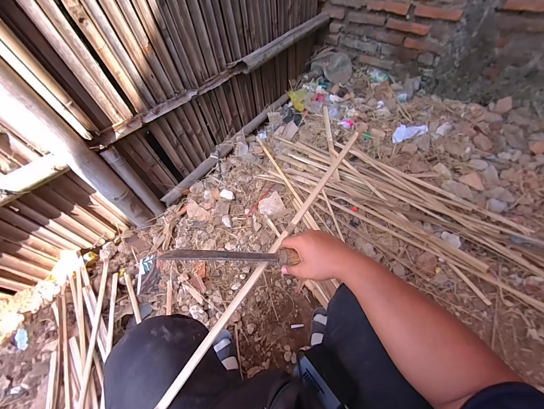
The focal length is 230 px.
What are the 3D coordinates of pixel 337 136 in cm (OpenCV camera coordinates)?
(33.8, -35.3, 118.5)

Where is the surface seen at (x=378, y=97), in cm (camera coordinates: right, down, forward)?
(61.0, -61.2, 131.2)

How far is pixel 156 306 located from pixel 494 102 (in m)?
1.84

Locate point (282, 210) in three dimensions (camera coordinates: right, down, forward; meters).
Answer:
(0.046, 0.025, 0.970)

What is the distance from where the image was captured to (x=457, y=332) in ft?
0.96

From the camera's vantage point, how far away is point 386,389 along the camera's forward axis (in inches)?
13.16

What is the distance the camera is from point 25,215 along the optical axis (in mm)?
665

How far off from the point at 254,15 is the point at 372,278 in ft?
3.77

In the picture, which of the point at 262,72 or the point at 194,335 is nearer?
the point at 194,335

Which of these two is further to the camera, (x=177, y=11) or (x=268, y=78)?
(x=268, y=78)

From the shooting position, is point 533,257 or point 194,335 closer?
point 194,335

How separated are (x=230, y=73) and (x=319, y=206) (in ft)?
2.25

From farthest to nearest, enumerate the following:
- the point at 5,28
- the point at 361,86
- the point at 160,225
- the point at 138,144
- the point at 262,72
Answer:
the point at 361,86 > the point at 262,72 > the point at 160,225 > the point at 138,144 > the point at 5,28

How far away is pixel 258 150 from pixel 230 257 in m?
0.83

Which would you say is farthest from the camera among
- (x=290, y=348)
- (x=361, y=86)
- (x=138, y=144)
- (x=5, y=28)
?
(x=361, y=86)

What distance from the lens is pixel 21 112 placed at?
1.753 ft

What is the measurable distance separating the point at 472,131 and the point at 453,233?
2.026 ft

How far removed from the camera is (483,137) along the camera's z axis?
1.08 m

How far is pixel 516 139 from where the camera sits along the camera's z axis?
103.8cm

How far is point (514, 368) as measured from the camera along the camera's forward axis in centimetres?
65.1

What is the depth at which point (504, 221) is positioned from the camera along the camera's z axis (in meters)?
0.82

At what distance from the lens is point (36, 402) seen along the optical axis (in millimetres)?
626

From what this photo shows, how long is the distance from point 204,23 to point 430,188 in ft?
3.54
